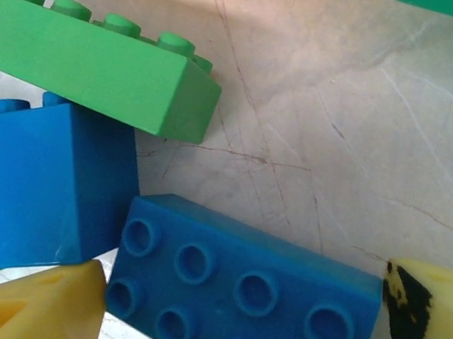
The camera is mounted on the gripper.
Q1. Suppose a hand passes sideways just in front of the lens, blocking the long blue lego at (243, 283) later than the long green lego at (87, 59). From which side, left or right, did it enter?
A1. Left

Q2. Which way could the long green lego at (87, 59) slide in the image and risk hitting the long blue lego at (243, 283), right or left?
A2. Right

Q3. To grab the blue cube at (41, 187), should the operator jog the gripper to the right or left, as seen in the camera image?
A3. Left

Q4. If the photo is revealed on screen with an upward wipe, which of the blue cube at (41, 187) or the long green lego at (87, 59) shows up first?
A4. The blue cube

